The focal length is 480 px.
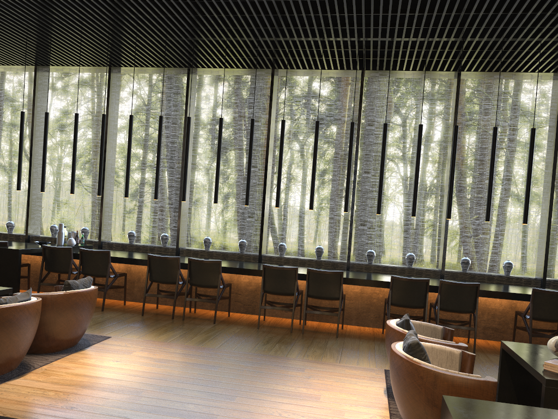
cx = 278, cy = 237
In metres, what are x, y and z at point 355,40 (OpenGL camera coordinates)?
(1.05, 2.71, -6.62)

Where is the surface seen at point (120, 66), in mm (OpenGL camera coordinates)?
(-2822, 3060, -8601)

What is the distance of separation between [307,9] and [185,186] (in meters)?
2.98

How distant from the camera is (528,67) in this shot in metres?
7.34

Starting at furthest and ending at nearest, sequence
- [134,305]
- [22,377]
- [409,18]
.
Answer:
[134,305] > [409,18] > [22,377]

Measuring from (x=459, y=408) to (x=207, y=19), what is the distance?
578cm

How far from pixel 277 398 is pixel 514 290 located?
4.07m

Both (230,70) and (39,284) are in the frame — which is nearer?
(39,284)

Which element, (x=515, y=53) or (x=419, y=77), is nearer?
(x=515, y=53)

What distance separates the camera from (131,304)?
716 centimetres

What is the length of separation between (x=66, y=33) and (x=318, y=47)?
379 cm

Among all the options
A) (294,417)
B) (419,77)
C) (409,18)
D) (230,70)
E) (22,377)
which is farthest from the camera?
(230,70)

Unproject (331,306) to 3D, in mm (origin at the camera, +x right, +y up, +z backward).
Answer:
(736, -964, -6827)

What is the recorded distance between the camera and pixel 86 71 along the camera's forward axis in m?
8.83

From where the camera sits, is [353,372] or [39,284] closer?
[353,372]

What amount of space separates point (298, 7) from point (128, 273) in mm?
4489

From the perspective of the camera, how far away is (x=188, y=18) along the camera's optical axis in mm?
6301

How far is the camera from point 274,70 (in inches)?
320

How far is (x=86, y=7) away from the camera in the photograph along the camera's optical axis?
6170 millimetres

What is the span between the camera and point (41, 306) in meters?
4.02

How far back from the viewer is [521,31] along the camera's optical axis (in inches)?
237

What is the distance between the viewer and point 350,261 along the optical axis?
7960 millimetres

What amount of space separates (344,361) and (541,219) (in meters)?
4.50
